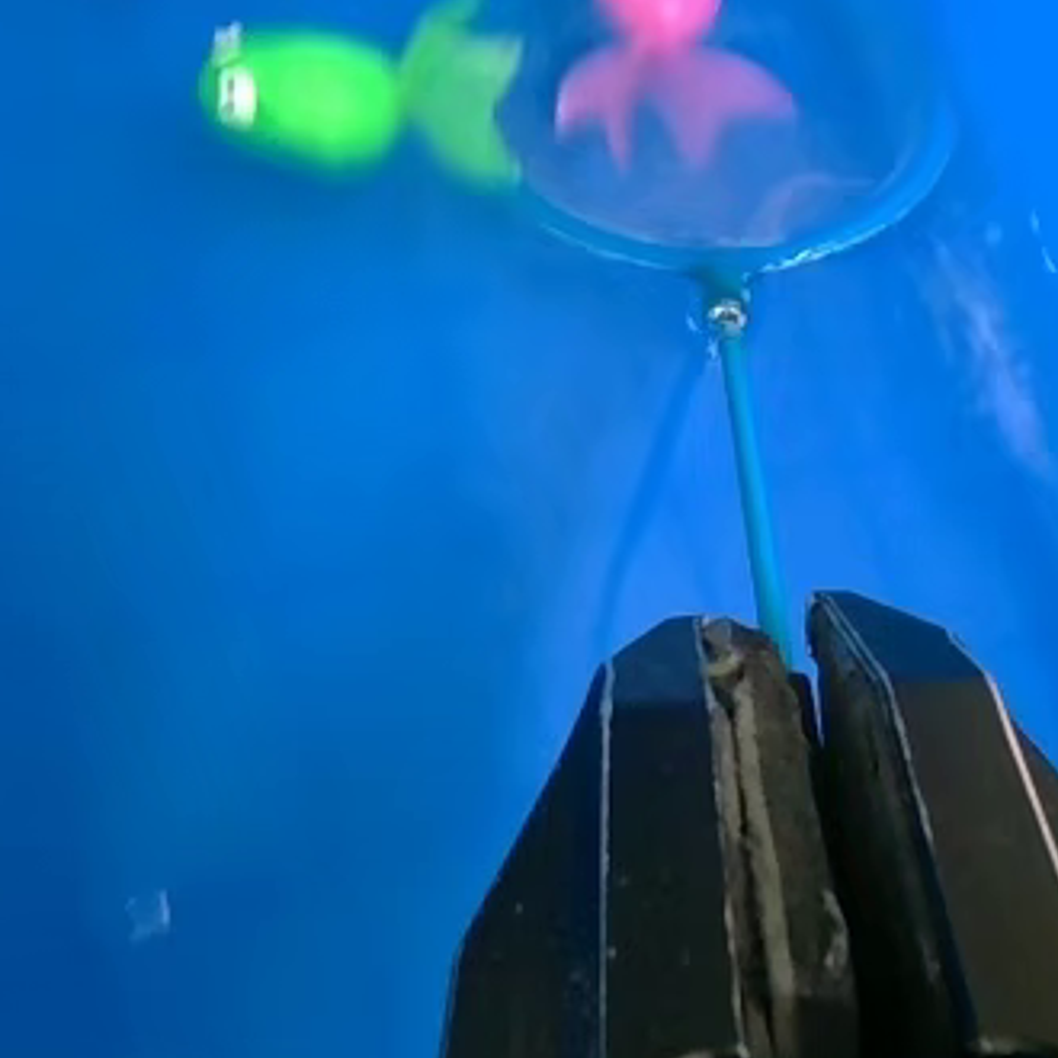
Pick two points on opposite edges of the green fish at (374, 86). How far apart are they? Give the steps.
True size: about 3.9 cm
Edge pixels: (203, 82), (504, 90)
Size in the image = sqrt((504 - 203)^2 + (90 - 82)^2) = 301 px
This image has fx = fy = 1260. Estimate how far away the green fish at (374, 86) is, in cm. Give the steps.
Distance = focal length * true size / size in the image = 1260 * 3.9 / 301 = 16.3 cm
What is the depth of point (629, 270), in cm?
16.8
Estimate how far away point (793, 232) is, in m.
0.16
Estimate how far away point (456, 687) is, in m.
0.15
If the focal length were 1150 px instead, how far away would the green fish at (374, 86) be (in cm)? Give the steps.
Distance = focal length * true size / size in the image = 1150 * 3.9 / 301 = 14.9 cm
